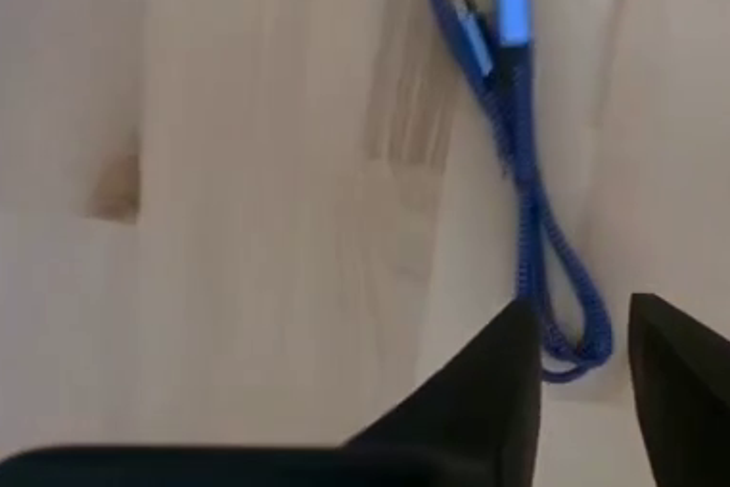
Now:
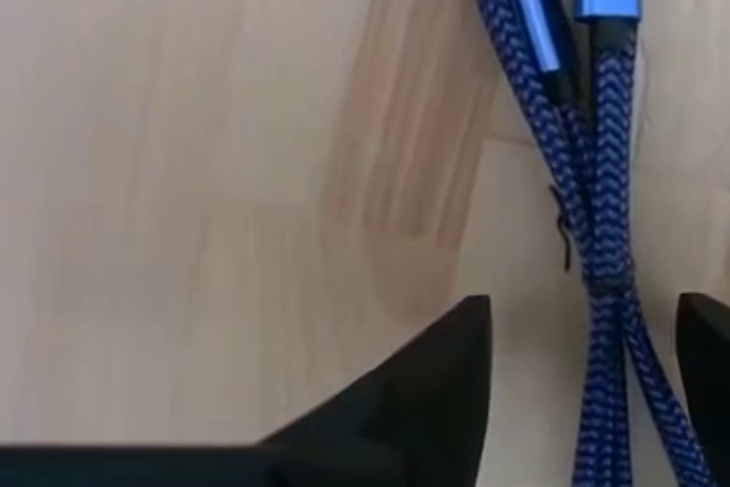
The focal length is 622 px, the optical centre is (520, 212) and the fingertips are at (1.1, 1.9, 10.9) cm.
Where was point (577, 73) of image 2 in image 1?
[503, 73]
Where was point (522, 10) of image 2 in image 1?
[469, 42]
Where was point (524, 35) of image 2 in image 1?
[471, 55]
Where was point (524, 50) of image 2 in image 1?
[472, 63]
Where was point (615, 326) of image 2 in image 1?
[533, 205]
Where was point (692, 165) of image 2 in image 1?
[569, 112]
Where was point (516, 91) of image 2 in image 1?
[469, 81]
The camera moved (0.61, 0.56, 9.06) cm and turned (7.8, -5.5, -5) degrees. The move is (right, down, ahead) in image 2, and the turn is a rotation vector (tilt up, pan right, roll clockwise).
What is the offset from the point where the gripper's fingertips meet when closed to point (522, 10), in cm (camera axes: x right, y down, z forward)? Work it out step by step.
Same point in image 1: (469, 42)
Lens distortion: small
With the camera's turn undone = (469, 42) rotated by (-7.8, 5.5, 5) degrees = (540, 129)
Shift in y = 129 - 10 = 119 px
Pixels from centre = 129 - 212 = -83 px
Depth = (focal length * move down - pixels from centre * move ahead) / shift = (622 * 0.56 - (-83) * 9.06) / 119 = (348.32 - (-751.98)) / 119 = 1100.3 / 119 = 9.2 cm
Right of the camera = (x - centre x) * depth / focal length = (522 - 520) * 9.2 / 622 = 0.0 cm
Down from the camera = (y - centre y) * depth / focal length = (10 - 212) * 9.2 / 622 = -3.0 cm
From the fingertips = (right, down, depth) - fingertips = (0.0, -3.0, 9.2) - (1.1, 1.9, 10.9) = (-1.1, -4.9, -1.7) cm
Is that point where the fingertips would close? no
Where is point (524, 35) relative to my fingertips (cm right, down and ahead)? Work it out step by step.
Same point in image 1: (471, 55)
Lens distortion: small
With the camera's turn undone = (471, 55) rotated by (-7.8, 5.5, 5) degrees = (541, 142)
Shift in y = 142 - 35 = 107 px
Pixels from centre = 142 - 212 = -70 px
Depth = (focal length * move down - pixels from centre * move ahead) / shift = (622 * 0.56 - (-70) * 9.06) / 107 = (348.32 - (-634.2)) / 107 = 982.52 / 107 = 9.2 cm
Right of the camera = (x - centre x) * depth / focal length = (524 - 520) * 9.2 / 622 = 0.1 cm
Down from the camera = (y - centre y) * depth / focal length = (35 - 212) * 9.2 / 622 = -2.6 cm
From the fingertips = (right, down, depth) - fingertips = (0.1, -2.6, 9.2) - (1.1, 1.9, 10.9) = (-1.0, -4.5, -1.7) cm
Is that point where the fingertips would close? no
